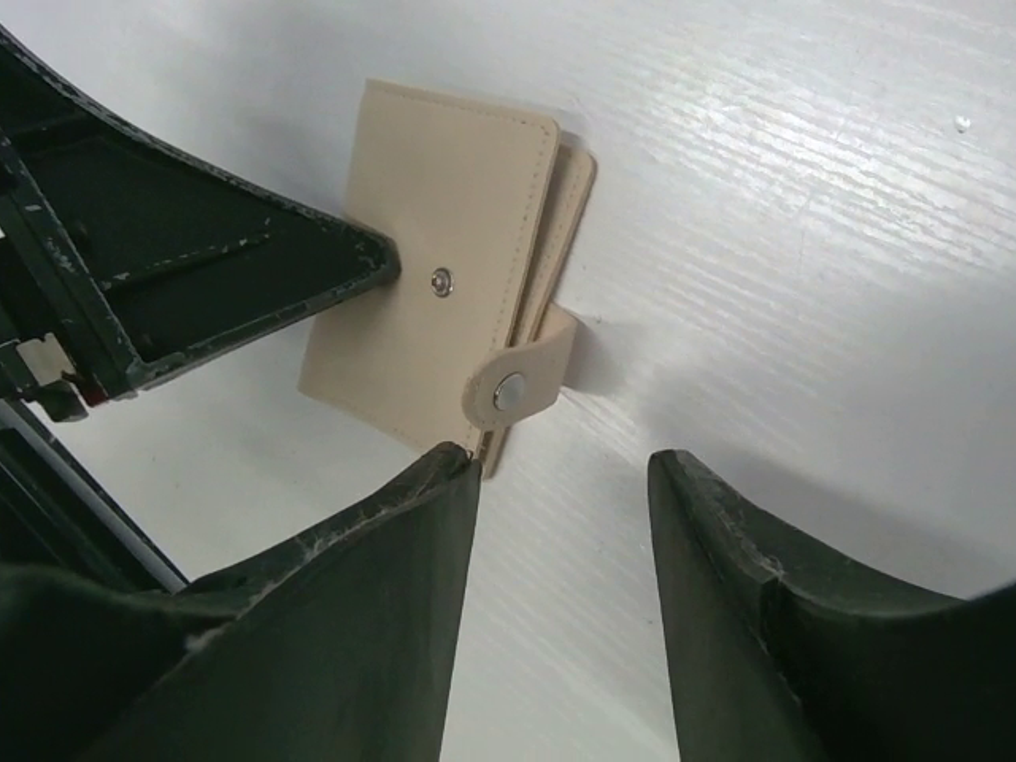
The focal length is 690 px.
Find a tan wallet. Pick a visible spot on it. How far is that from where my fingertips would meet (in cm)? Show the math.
Where the fingertips would meet: pixel (559, 462), depth ≈ 14.9 cm
Tan wallet: pixel (438, 356), depth ≈ 21.2 cm
Ahead = object depth - fingertip depth = 21.2 - 14.9 = 6.3 cm
Right of the fingertips ≈ -3.8 cm
Down from the fingertips ≈ -2.5 cm
Distance = √(ahead² + right² + down²) = √(6.3² + (-3.8)² + (-2.5)²) = 7.8 cm
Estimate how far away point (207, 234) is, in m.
0.179
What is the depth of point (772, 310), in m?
0.173
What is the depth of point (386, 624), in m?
0.082
